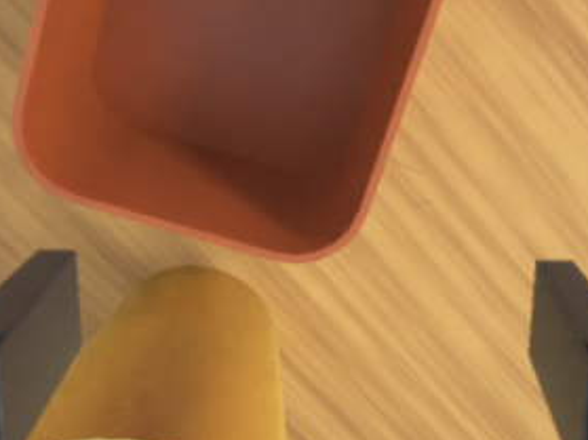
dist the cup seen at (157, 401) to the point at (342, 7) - 119 millimeters
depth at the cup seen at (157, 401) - 199 millimeters
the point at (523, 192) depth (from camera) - 271 millimeters
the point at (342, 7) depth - 249 millimeters
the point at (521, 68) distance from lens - 256 millimeters
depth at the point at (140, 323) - 242 millimeters
